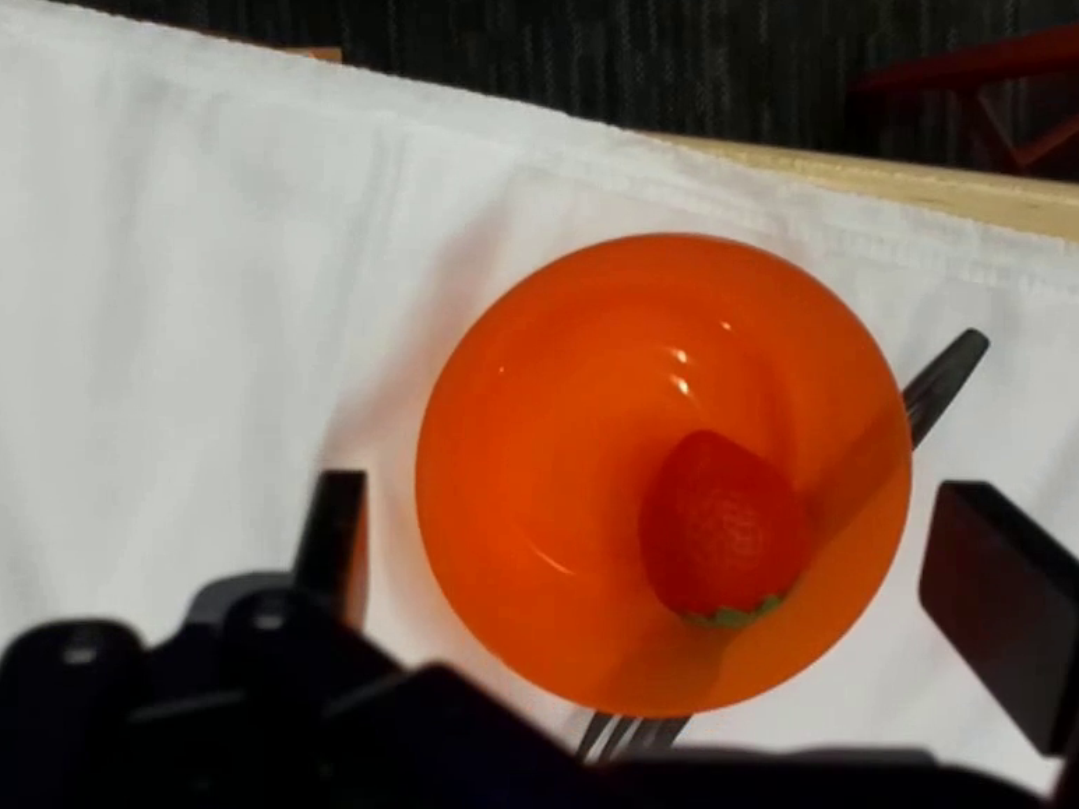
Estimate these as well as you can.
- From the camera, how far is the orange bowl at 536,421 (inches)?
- 10.8 in
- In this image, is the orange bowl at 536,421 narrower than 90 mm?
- no
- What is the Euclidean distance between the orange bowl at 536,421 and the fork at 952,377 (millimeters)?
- 119 mm
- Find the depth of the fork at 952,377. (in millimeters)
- 288 mm
